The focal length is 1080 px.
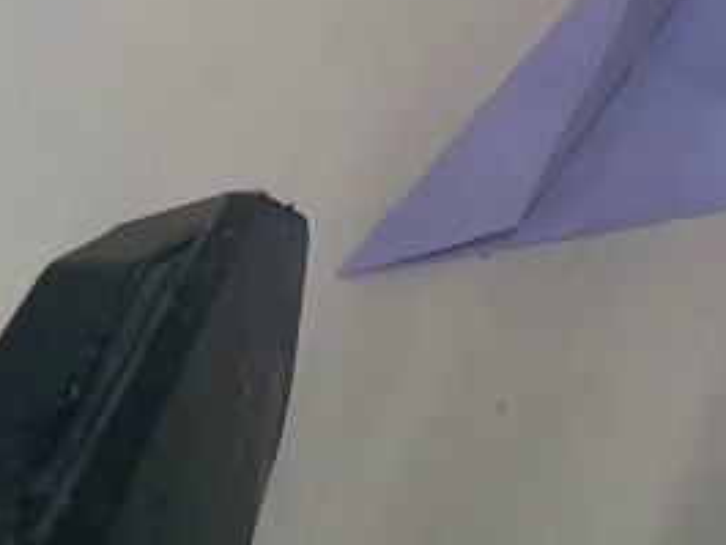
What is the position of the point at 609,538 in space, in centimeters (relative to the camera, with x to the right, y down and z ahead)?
(4.0, 4.3, 17.8)

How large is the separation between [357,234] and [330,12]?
2.28 inches

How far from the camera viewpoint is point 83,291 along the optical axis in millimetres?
75

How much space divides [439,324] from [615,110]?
0.056m

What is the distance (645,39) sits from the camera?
0.714 feet

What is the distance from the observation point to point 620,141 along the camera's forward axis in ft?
0.683

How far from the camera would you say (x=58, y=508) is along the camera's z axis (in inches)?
2.45

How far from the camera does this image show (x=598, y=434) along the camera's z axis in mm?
185

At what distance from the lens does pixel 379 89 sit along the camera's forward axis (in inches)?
8.95

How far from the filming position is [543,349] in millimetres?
194

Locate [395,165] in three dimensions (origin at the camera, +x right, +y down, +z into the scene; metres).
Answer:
(0.007, -0.022, 0.218)

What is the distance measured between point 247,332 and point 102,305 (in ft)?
0.049

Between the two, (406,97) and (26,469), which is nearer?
(26,469)

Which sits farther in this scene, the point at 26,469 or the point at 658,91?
the point at 658,91

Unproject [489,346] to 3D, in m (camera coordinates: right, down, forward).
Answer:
(0.023, 0.013, 0.196)

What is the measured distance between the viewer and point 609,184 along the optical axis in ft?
0.670

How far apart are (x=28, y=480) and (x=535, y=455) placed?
0.435 feet

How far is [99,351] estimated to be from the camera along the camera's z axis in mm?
70

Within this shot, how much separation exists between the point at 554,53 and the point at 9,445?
176 millimetres

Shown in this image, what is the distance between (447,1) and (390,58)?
0.020 metres
